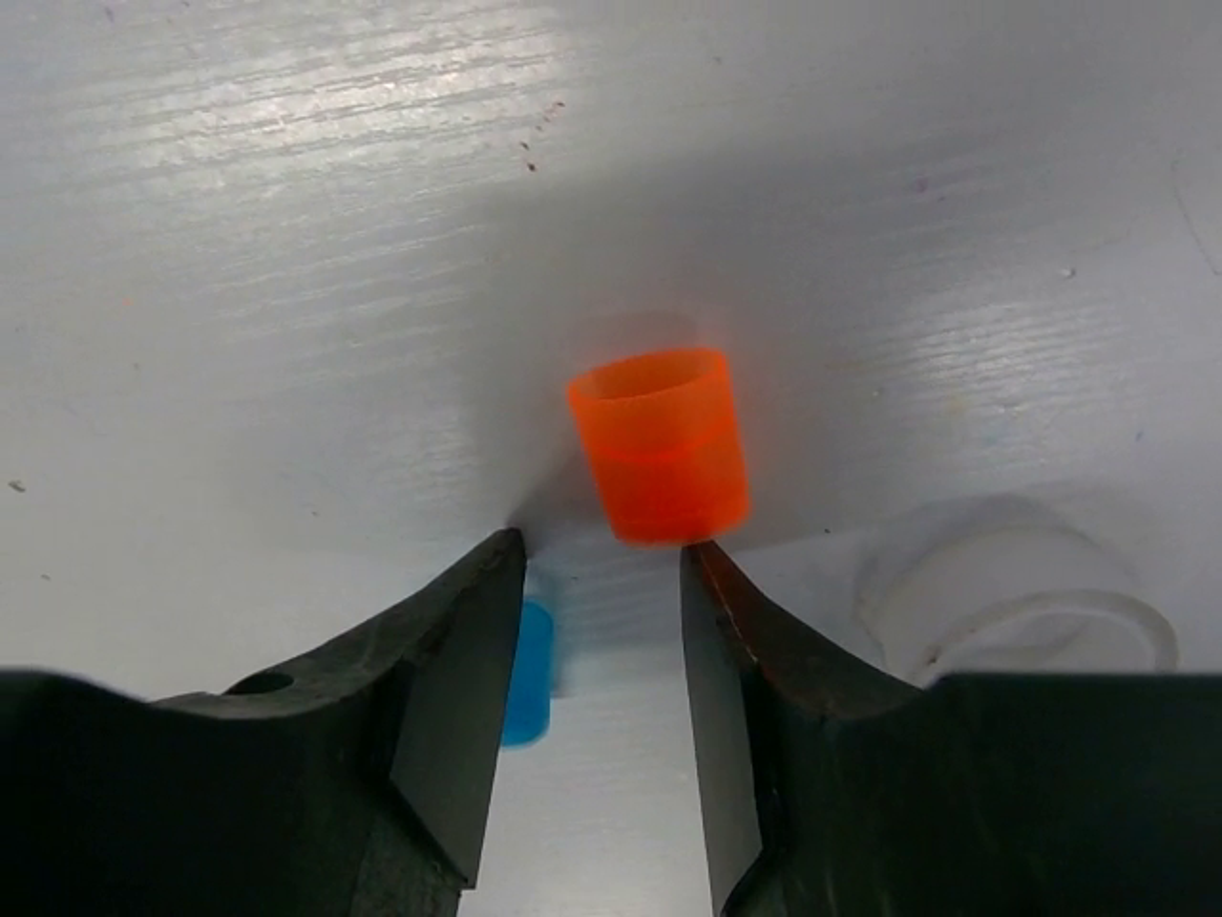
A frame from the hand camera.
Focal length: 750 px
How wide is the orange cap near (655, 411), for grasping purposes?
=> 2.6 centimeters
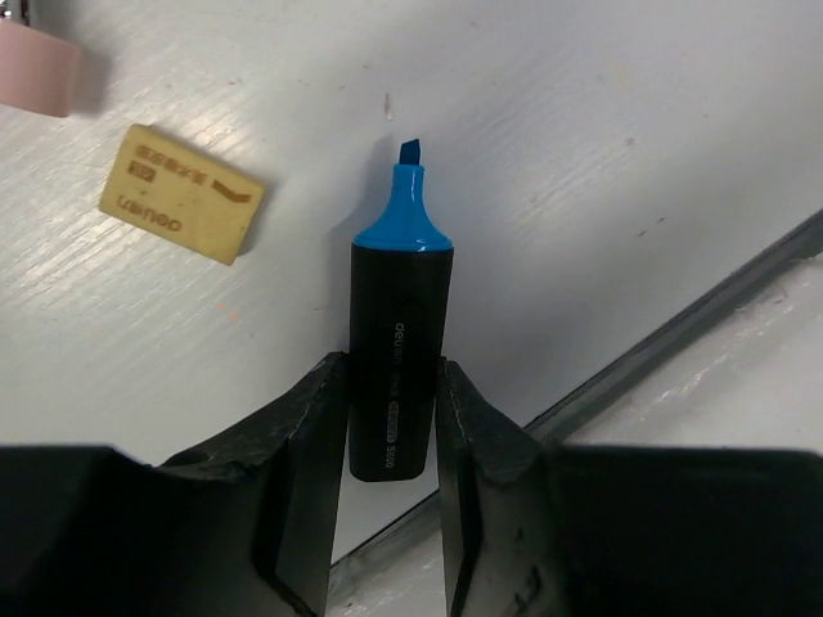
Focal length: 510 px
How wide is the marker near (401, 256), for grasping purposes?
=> 2.6 centimeters
